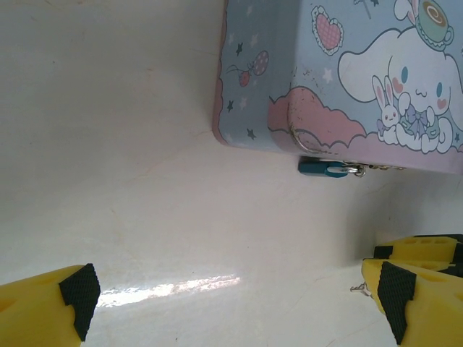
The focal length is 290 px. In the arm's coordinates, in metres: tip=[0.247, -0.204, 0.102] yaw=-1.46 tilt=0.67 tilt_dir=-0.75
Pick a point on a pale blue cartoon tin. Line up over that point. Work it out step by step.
Pale blue cartoon tin: pixel (275, 79)
Where the gripper would land: (164, 226)
Gap right in the image ≈ 0.029 m
Gap up in the image ≈ 0.072 m
Image right, in the arm's axes = (cos(yaw), sin(yaw)) = (cos(-1.46), sin(-1.46)) = (0.111, -0.994)
Image up, in the arm's axes = (-sin(yaw), cos(yaw)) = (0.994, 0.111)
Move = gap right · image right + gap up · image up = 0.029 · (0.111, -0.994) + 0.072 · (0.994, 0.111) = (0.075, -0.021) m
New position = tip + move = (0.247, -0.204) + (0.075, -0.021) = (0.322, -0.225) m
Length of the move = √(0.075² + (-0.021)²) = 0.078 m
Already lined up (within 0.02 m)? 0.078 ≥ 0.02, so no
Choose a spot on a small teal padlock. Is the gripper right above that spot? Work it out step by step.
Small teal padlock: pixel (325, 168)
Where the gripper would land: (164, 226)
Gap right in the image ≈ 0.101 m
Gap up in the image ≈ 0.032 m
Image right, in the arm's axes = (cos(yaw), sin(yaw)) = (cos(-1.46), sin(-1.46)) = (0.111, -0.994)
Image up, in the arm's axes = (-sin(yaw), cos(yaw)) = (0.994, 0.111)
Move = gap right · image right + gap up · image up = 0.101 · (0.111, -0.994) + 0.032 · (0.994, 0.111) = (0.043, -0.097) m
New position = tip + move = (0.247, -0.204) + (0.043, -0.097) = (0.290, -0.301) m
Length of the move = √(0.043² + (-0.097)²) = 0.106 m
Lined up (within 0.02 m)? 0.106 ≥ 0.02, so no
